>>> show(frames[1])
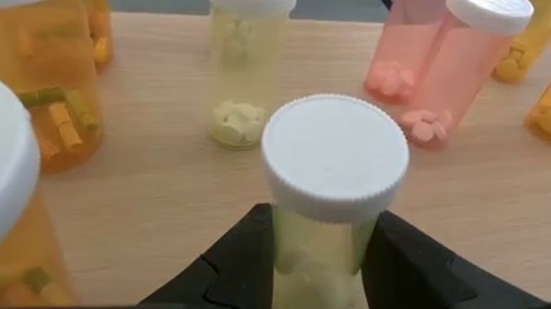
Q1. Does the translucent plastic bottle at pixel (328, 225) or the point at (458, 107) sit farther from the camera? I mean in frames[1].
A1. point at (458, 107)

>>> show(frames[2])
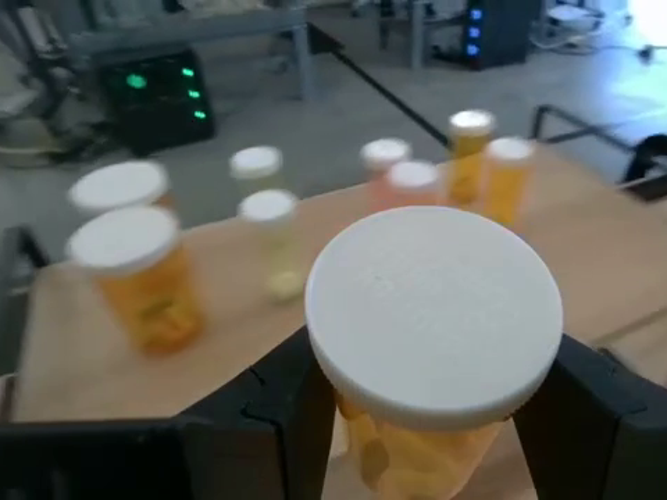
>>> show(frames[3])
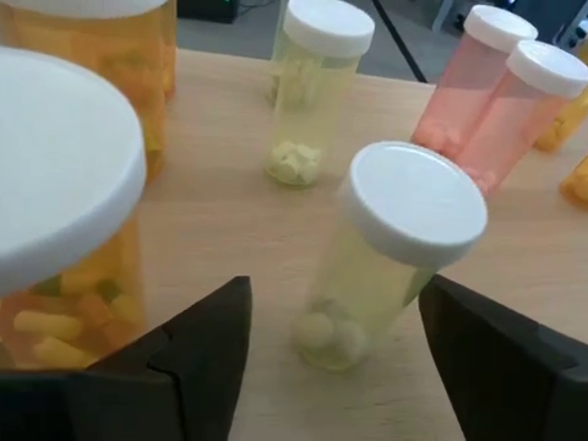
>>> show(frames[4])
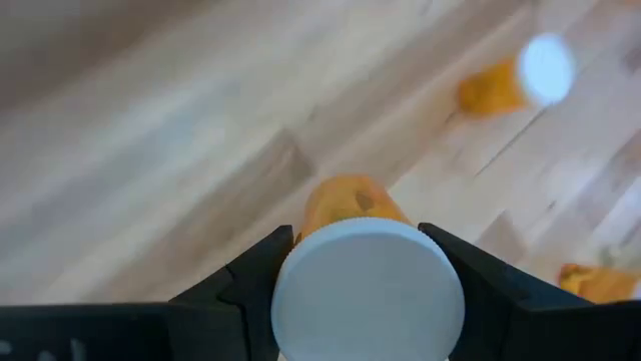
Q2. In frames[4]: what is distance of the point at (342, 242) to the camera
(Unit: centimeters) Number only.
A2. 7.2

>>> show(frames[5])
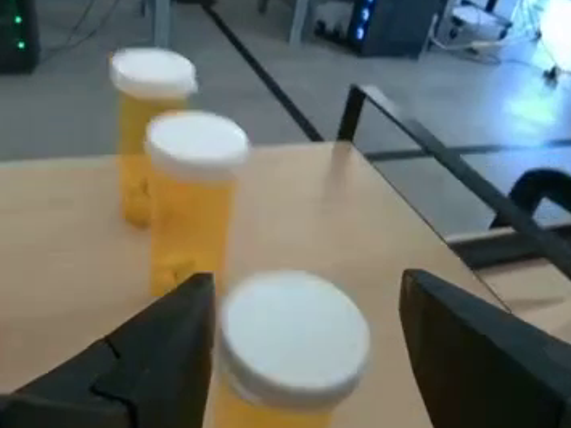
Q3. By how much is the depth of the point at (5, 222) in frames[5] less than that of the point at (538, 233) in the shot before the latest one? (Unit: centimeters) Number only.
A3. 12.1

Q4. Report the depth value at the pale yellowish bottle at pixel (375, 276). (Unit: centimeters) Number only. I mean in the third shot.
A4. 7.5

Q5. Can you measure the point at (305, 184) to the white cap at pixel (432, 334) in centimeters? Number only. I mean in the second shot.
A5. 212.8

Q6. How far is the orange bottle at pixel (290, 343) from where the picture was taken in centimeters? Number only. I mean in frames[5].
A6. 8.7

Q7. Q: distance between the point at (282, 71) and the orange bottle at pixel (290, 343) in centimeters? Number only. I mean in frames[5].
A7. 289.8

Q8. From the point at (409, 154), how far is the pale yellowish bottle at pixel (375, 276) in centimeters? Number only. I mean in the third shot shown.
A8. 2.4

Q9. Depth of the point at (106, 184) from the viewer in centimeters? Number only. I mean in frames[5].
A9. 21.1

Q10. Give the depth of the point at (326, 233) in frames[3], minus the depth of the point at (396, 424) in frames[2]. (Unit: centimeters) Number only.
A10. 7.4

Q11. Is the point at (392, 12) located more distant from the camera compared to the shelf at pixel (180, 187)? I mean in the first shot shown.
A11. Yes

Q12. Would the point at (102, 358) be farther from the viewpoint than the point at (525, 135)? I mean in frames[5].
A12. No

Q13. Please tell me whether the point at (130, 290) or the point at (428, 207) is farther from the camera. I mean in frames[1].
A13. point at (428, 207)

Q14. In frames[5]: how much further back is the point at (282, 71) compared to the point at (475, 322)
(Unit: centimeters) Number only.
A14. 279.0

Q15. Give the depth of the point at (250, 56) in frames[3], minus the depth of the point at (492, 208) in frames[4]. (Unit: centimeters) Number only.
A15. 187.1

